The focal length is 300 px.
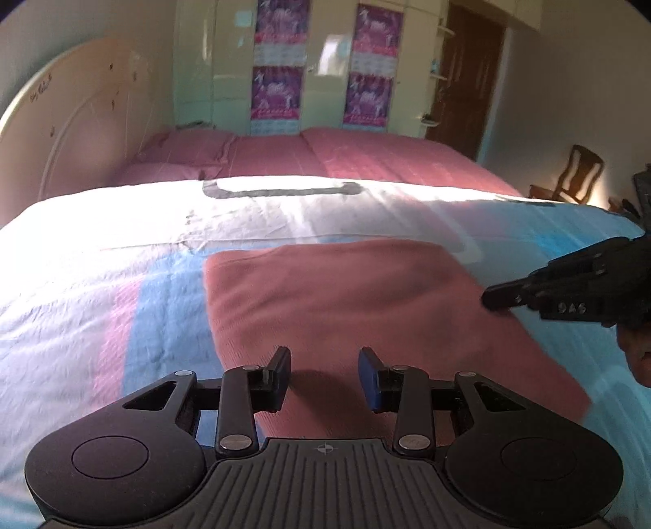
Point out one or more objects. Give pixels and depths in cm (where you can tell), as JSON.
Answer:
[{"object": "cream headboard", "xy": [73, 122]}, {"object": "dark door", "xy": [464, 81], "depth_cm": 261.3}, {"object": "wooden chair", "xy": [573, 175], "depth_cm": 216.4}, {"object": "reddish-brown garment", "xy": [345, 301]}, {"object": "pink sheet", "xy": [365, 158], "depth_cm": 128.3}]

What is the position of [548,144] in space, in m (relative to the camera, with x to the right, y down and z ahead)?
(2.383, -1.531, 2.401)

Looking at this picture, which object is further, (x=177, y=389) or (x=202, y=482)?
(x=177, y=389)

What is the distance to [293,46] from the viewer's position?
1.742 metres

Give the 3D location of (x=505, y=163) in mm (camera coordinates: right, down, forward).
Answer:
(2156, -1490, 3055)

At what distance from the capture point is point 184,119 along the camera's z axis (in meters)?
1.867

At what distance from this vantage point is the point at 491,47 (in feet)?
7.679

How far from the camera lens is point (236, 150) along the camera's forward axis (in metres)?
1.418

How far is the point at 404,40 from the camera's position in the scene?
1.860 m

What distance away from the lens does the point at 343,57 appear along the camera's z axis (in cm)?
188.2

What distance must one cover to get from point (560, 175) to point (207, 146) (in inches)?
128.33

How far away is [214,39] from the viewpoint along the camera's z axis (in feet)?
5.042

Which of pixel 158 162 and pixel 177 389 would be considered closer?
pixel 177 389

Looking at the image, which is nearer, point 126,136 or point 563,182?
point 126,136

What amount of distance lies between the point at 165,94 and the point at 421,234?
206.9 cm

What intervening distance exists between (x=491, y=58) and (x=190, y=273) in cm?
401.0

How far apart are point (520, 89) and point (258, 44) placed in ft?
9.653

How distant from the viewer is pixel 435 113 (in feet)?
9.215
